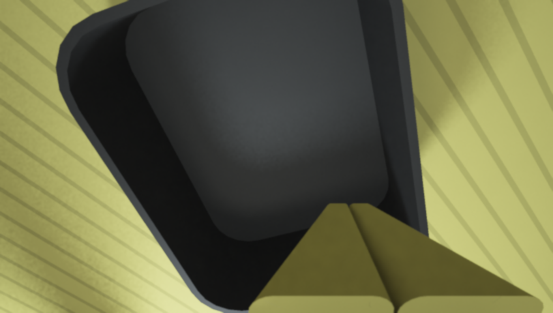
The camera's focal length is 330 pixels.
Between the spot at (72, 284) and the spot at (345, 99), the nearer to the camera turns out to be the spot at (345, 99).
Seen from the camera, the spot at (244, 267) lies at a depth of 12.5 inches.
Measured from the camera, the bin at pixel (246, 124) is 11.1 inches away.
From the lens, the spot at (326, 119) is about 11.0 inches away.
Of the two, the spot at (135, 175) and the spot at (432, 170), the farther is the spot at (432, 170).
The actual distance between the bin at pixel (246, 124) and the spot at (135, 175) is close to 3.9 inches.
